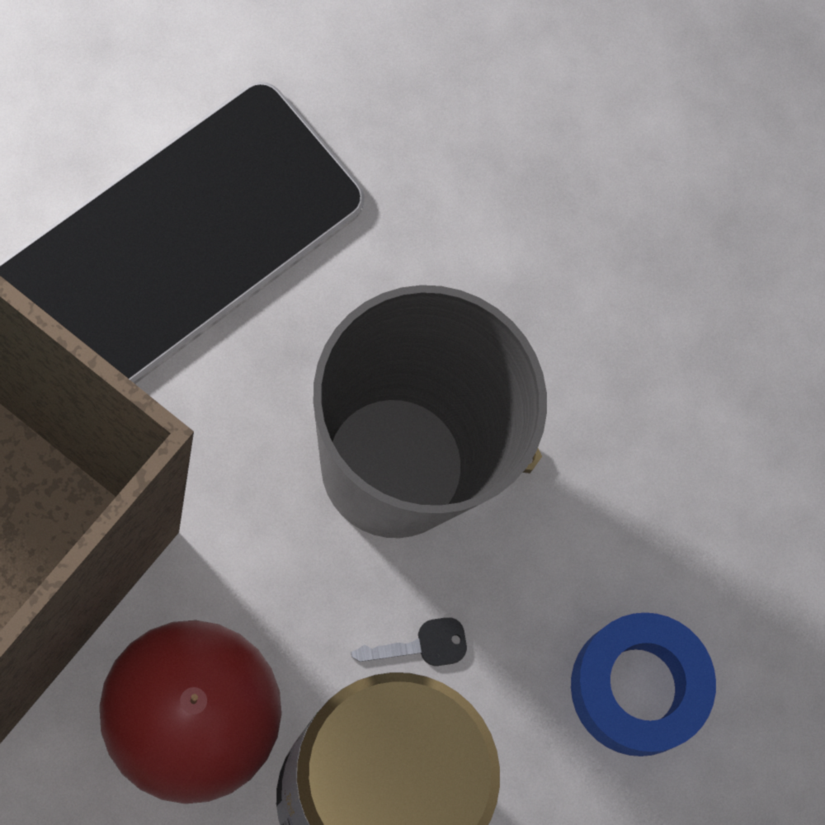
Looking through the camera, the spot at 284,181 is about 93.4 cm away.
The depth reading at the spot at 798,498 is 93.7 cm.
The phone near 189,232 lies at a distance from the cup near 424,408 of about 12.6 cm.
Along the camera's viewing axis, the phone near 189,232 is 92.3 cm out.
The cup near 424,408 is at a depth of 92.1 cm.
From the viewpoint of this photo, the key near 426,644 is 89.6 cm away.
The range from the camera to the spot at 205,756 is 81.6 cm.
